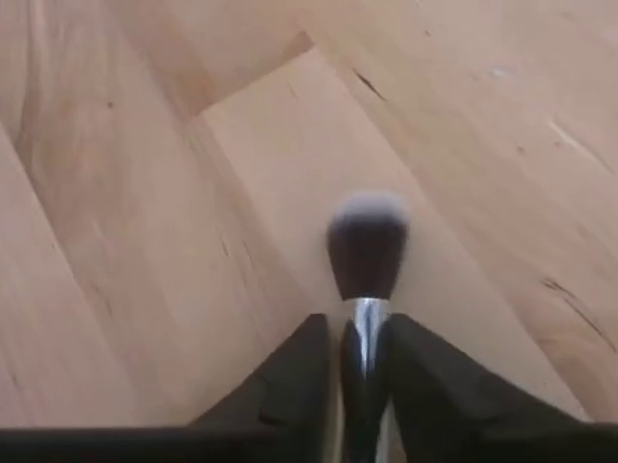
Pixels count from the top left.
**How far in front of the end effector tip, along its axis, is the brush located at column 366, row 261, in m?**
0.006 m

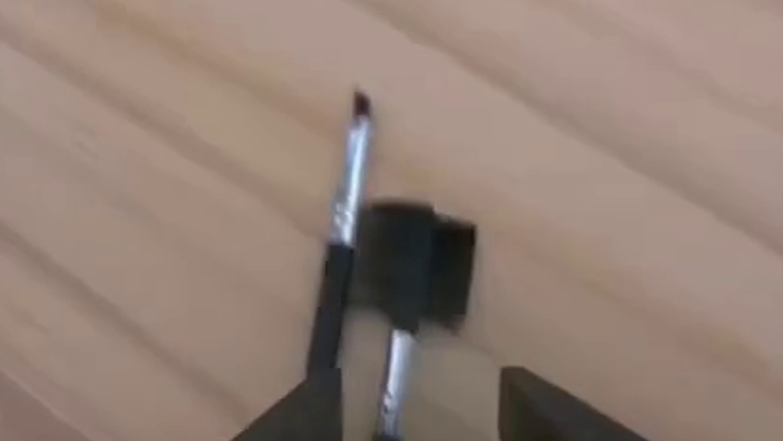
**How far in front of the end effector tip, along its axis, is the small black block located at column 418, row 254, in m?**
0.030 m

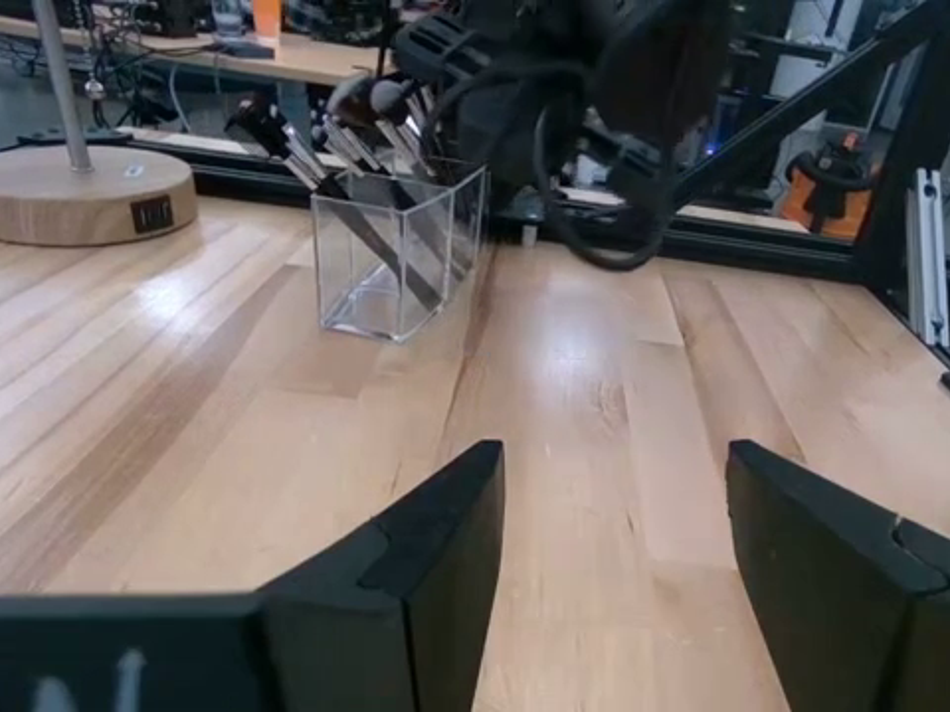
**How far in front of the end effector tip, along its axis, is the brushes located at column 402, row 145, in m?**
0.306 m

